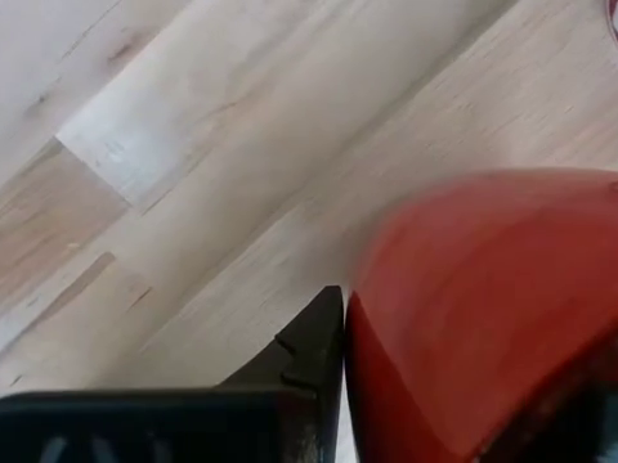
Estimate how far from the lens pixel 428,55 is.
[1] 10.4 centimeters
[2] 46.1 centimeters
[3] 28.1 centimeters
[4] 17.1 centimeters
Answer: 4
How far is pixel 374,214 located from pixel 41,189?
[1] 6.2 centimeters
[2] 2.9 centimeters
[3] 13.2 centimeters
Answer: 3
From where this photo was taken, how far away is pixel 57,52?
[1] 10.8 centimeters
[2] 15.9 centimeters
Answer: 2
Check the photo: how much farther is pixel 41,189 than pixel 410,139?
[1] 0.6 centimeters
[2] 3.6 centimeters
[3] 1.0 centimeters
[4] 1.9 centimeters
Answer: 2
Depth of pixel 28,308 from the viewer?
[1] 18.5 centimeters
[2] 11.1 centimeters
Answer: 1
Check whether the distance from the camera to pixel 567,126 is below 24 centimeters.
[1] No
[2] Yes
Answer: 2
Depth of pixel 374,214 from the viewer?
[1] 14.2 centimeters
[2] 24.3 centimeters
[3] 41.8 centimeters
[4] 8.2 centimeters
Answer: 1
